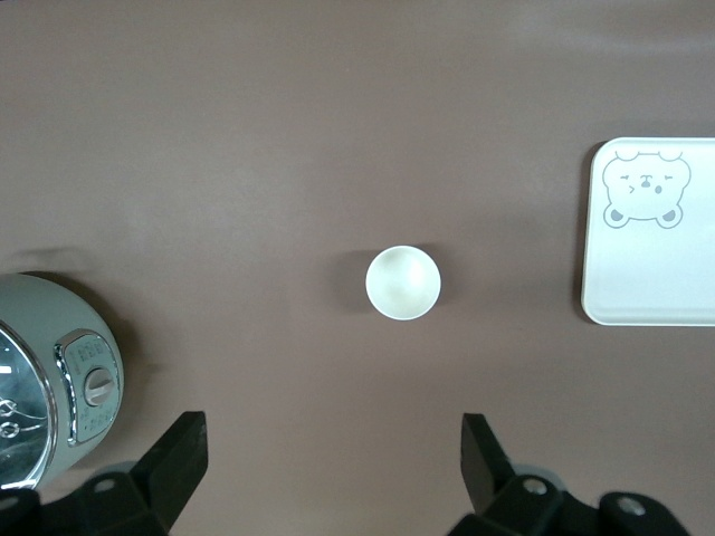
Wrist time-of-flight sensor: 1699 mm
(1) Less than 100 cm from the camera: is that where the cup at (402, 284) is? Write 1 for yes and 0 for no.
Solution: 1
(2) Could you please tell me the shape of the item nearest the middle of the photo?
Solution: It looks round when seen from above.
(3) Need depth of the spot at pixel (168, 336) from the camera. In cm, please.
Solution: 54.6 cm
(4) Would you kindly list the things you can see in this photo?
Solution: I can see a small white cup-like object, a pale tray with a bear face drawn on it, a pale appliance with a knob and a clear window, and two black gripper fingers on a greyish-brown surface.
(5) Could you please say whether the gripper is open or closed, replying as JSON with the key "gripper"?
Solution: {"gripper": "open"}
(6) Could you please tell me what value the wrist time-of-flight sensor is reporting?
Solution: The wrist time-of-flight sensor is reporting 1699 mm.
